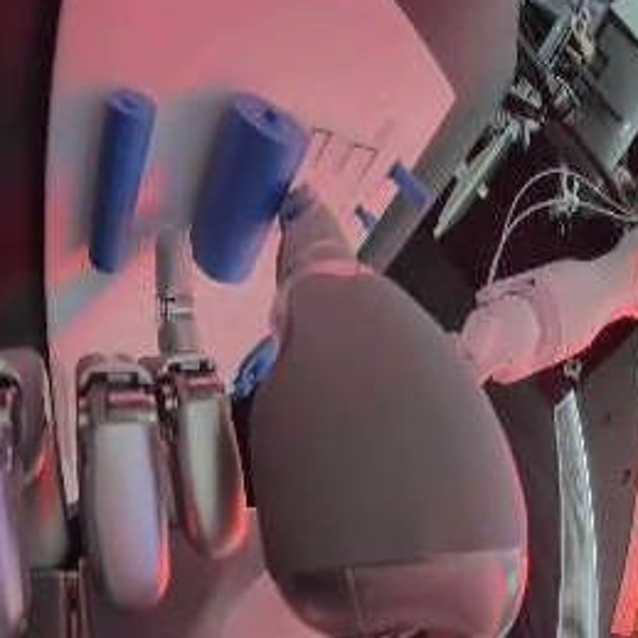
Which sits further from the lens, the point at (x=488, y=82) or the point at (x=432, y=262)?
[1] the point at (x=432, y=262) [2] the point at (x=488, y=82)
[1]
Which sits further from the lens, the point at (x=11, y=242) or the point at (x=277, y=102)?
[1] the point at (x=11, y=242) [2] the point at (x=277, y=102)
[2]
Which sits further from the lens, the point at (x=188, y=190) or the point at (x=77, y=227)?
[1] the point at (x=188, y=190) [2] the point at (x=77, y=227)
[1]
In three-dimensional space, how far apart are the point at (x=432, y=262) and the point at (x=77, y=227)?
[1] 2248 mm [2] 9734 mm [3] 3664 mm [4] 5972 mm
[1]
